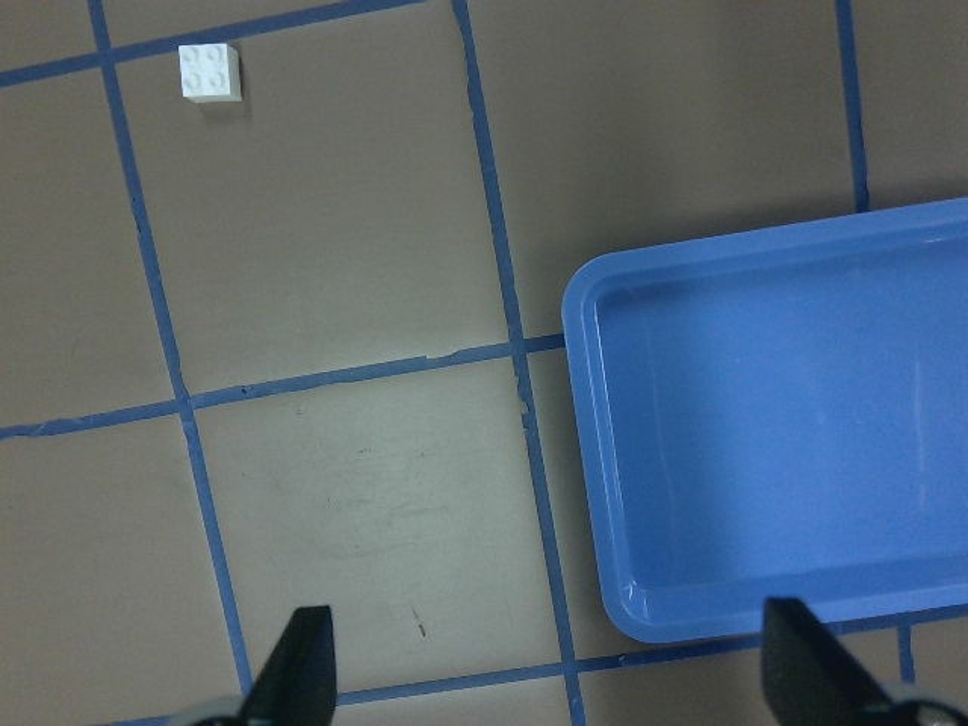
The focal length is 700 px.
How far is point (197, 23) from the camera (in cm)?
46.8
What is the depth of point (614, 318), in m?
0.481
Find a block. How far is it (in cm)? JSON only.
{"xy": [209, 67], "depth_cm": 45.2}
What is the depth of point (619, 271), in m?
0.449
